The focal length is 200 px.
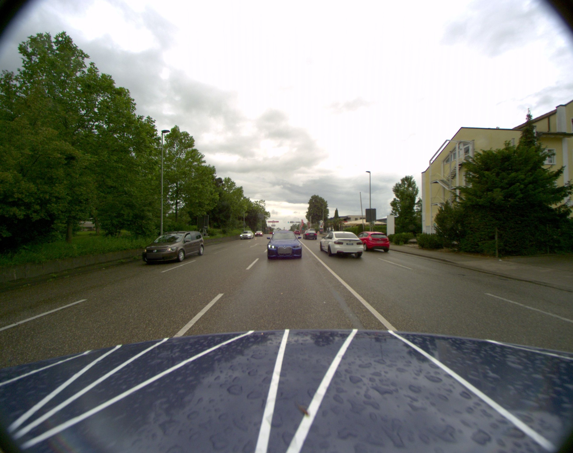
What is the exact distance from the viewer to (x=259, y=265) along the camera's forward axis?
9.29 metres

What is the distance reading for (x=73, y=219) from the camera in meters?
7.91

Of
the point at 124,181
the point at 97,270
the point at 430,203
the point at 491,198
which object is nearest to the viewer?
the point at 97,270

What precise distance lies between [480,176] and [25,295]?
1916cm

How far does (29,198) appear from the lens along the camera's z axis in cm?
654

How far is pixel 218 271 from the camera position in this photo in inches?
331

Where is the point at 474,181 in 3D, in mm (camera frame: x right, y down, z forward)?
(10764, -2715, 11561)

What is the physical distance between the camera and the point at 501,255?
1007 cm

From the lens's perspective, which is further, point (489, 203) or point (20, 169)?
point (489, 203)

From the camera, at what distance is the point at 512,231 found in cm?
990

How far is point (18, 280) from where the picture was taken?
21.6ft

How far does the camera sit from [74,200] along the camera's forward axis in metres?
7.89

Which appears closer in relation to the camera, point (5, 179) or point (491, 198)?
point (5, 179)

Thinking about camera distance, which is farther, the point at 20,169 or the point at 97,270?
the point at 97,270

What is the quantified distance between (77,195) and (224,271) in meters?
6.52

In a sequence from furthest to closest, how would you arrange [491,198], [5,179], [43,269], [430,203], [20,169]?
[430,203] → [491,198] → [43,269] → [20,169] → [5,179]

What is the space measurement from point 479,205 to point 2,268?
63.8 feet

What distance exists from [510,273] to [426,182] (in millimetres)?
29467

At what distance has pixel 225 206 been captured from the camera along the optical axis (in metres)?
30.0

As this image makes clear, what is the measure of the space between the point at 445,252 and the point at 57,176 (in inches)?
776

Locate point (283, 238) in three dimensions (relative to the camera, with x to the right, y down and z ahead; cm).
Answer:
(-25, 63, 1364)

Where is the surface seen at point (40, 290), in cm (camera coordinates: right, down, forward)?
(-775, 194, 632)

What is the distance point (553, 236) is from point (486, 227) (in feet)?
9.79
